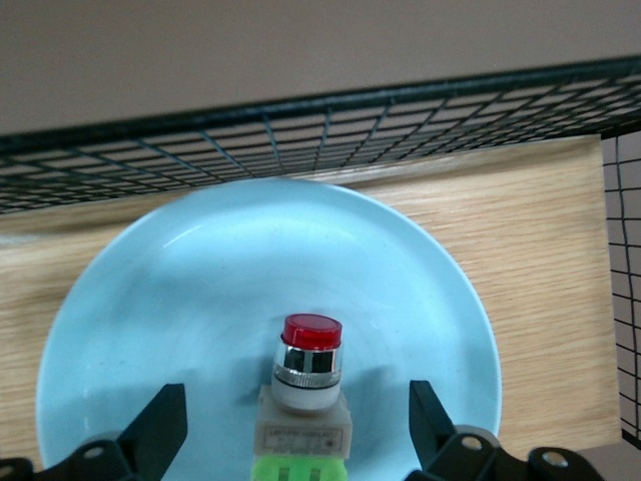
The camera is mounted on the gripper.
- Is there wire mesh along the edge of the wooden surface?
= Yes, there is.
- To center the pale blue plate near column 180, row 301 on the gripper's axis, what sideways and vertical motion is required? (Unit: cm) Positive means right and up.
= [-5.1, 3.8]
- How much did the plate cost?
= I can't tell the plate's price from the photo.
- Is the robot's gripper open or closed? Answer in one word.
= Open
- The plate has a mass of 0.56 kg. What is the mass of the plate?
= 0.56 kg
